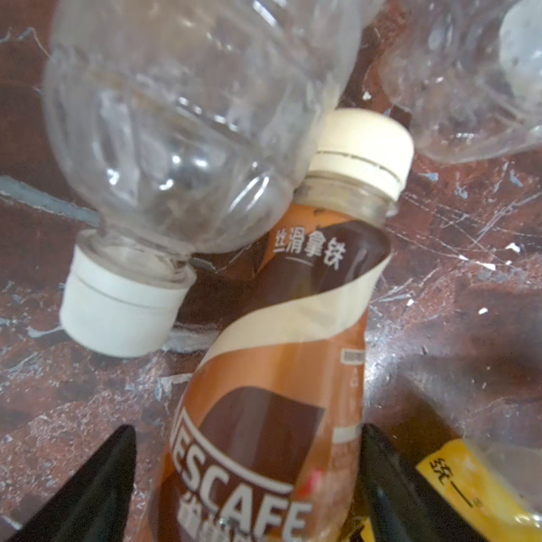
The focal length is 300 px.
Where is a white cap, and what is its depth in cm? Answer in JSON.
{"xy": [117, 315], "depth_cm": 7.4}
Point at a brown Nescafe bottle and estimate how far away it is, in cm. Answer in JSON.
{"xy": [261, 460], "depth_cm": 7.1}
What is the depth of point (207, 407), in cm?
8.0
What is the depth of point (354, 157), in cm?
8.2
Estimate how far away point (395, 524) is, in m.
0.075
